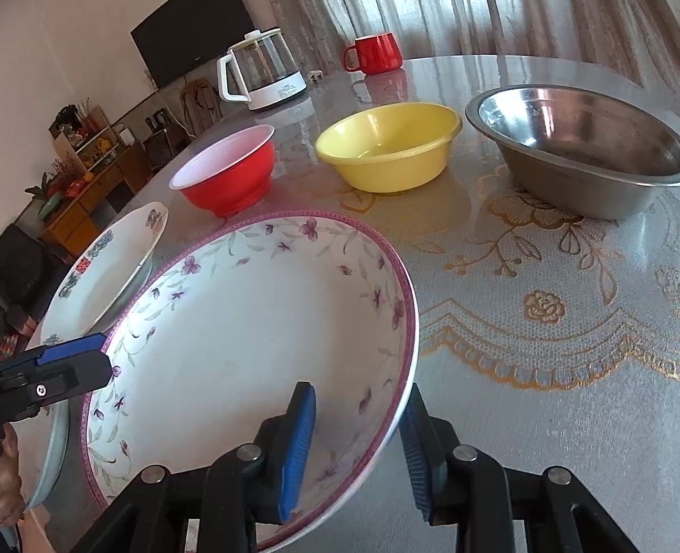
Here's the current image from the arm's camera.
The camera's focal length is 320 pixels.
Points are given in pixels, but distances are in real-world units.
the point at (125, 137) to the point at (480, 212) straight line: 3.28m.
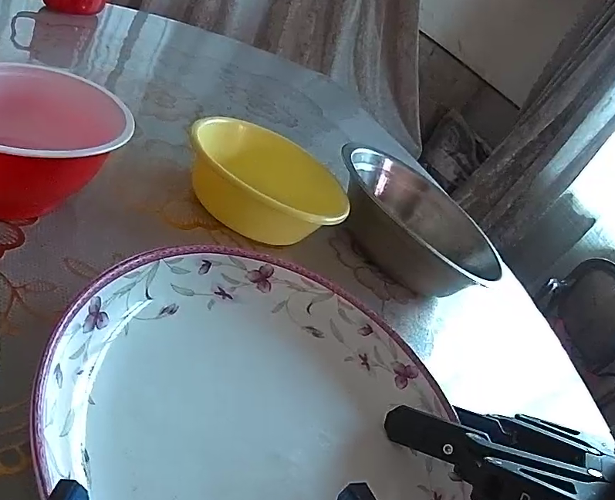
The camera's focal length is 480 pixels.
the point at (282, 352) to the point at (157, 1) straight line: 1.74m.
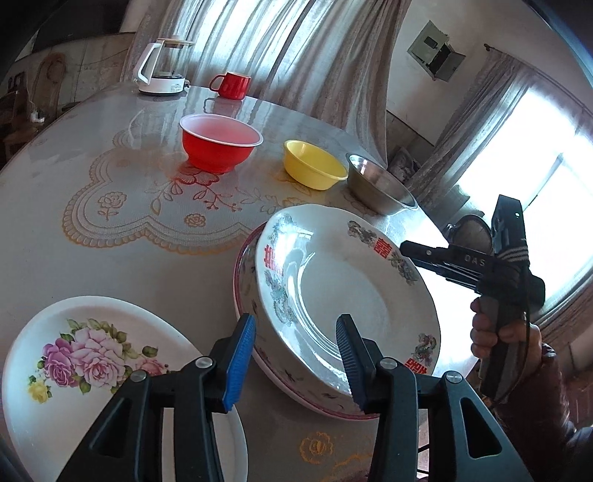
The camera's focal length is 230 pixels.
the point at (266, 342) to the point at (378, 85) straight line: 2.14m.
